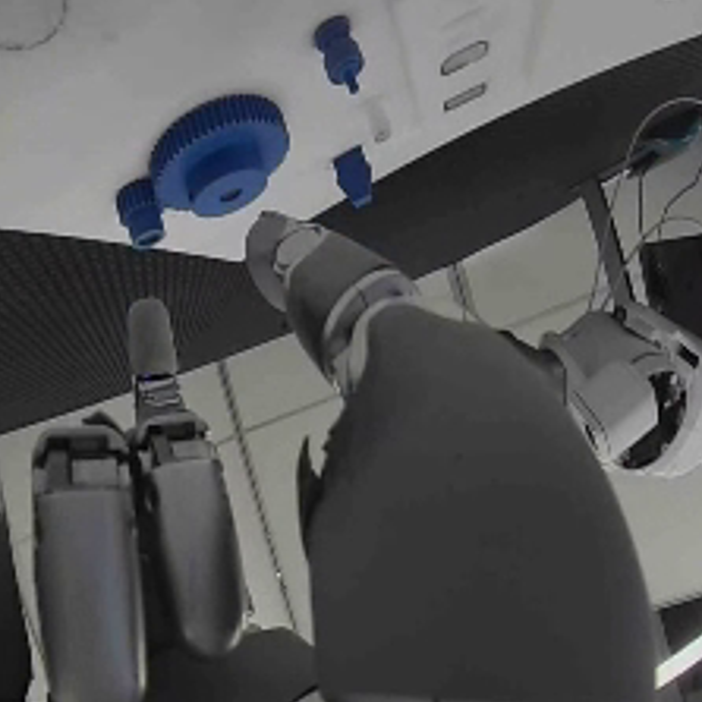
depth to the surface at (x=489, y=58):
18.9 centimetres
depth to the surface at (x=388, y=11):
14.0 centimetres
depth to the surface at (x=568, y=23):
17.9 centimetres
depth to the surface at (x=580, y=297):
138.1 centimetres
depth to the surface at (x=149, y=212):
17.0 centimetres
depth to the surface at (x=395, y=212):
43.5 centimetres
